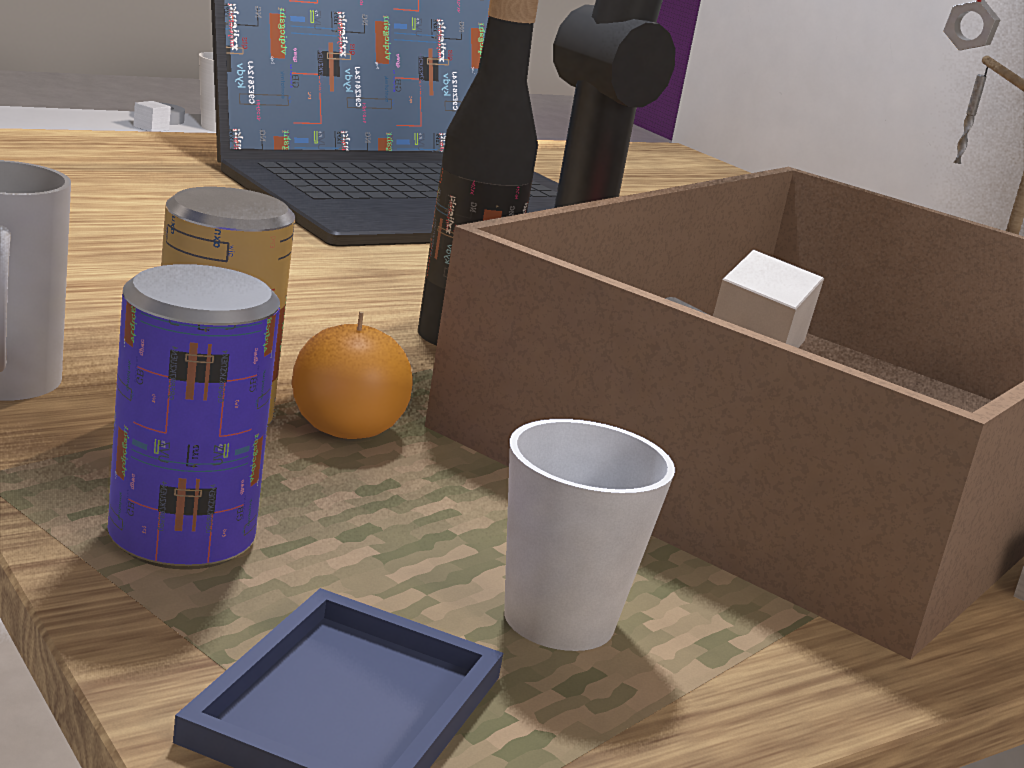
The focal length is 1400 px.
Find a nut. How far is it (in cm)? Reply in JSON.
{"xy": [955, 22], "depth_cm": 101.3}
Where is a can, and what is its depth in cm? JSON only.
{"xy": [191, 414], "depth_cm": 58.6}
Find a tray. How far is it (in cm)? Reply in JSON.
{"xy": [340, 692], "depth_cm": 54.7}
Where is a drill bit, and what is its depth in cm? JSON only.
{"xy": [970, 115], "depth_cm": 124.7}
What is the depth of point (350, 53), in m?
1.310
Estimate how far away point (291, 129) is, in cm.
128.3
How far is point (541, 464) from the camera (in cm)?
62.8
